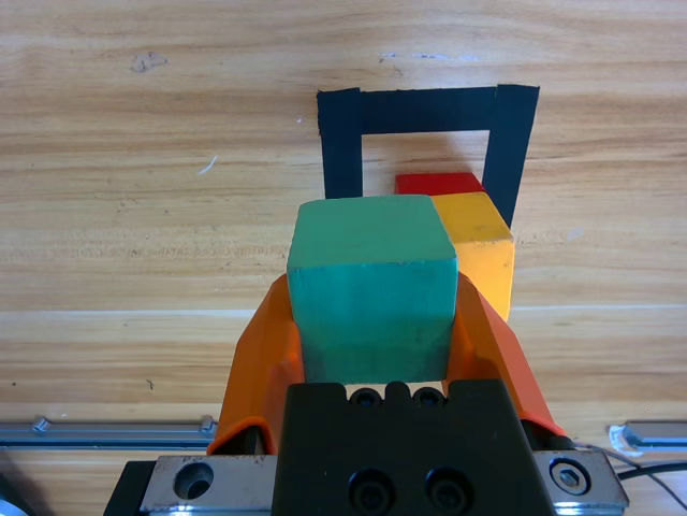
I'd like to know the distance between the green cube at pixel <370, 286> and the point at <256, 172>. 13.3 cm
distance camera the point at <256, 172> 21.8 cm
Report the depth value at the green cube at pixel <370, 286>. 10.7 cm
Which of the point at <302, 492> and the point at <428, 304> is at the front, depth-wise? The point at <302, 492>
